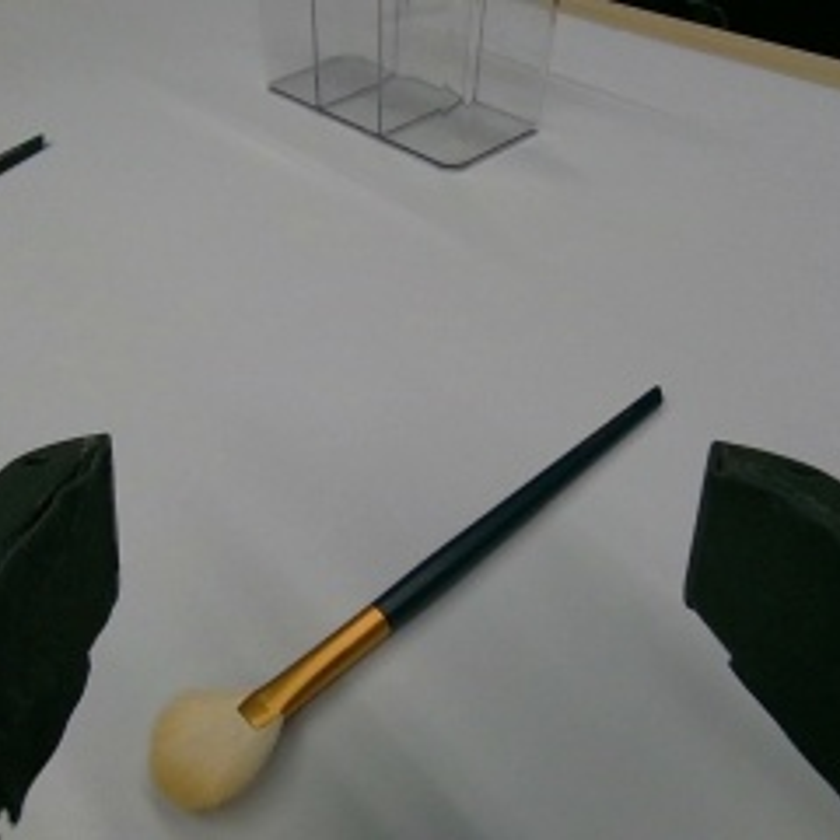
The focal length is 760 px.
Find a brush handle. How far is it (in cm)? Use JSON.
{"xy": [456, 558], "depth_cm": 17.7}
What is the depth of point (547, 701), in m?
0.156
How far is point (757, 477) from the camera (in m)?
0.086
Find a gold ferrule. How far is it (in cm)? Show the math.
Position in the image: (295, 687)
Endpoints: (250, 719), (382, 621)
Span in the image = sqrt((382 - 250)^2 + (719 - 621)^2) = 164 px
Real span ≈ 3.4 cm
Distance from the camera = focal length * real span / span in the image = 760 * 3.4 / 164 = 15.8 cm
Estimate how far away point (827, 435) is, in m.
0.202
